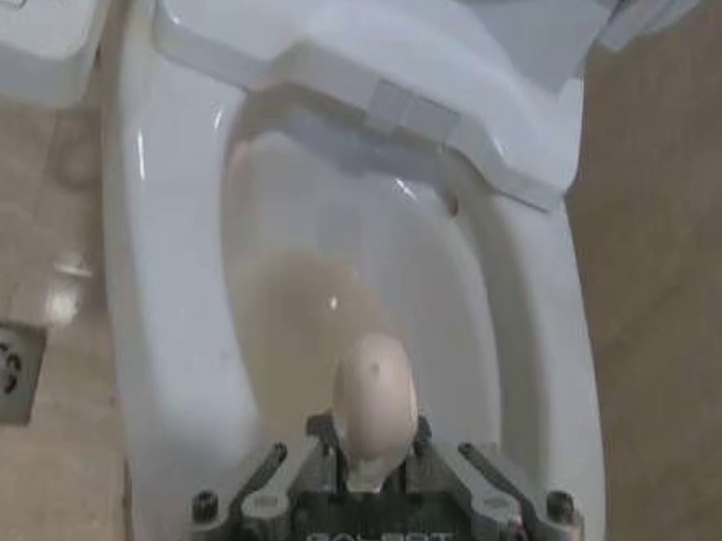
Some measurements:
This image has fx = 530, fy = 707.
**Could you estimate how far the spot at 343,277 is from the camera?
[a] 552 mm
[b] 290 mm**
a

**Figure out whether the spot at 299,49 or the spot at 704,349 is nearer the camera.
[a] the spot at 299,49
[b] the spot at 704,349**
a

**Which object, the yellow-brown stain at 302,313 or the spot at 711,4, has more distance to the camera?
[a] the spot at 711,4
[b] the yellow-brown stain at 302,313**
a

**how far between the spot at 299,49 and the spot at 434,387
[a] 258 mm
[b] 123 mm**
a

